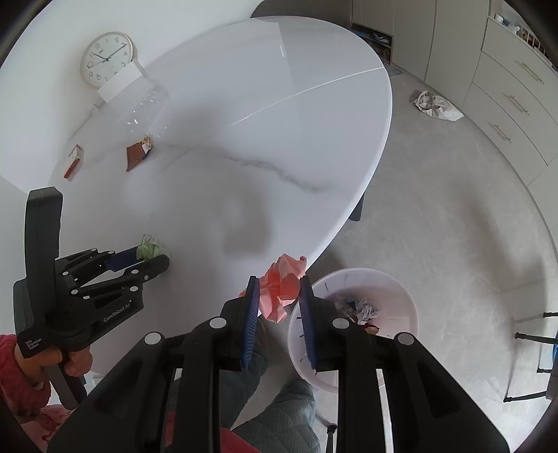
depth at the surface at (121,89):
545 millimetres
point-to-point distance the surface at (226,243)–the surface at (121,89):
883 millimetres
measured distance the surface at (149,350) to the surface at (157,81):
686 millimetres
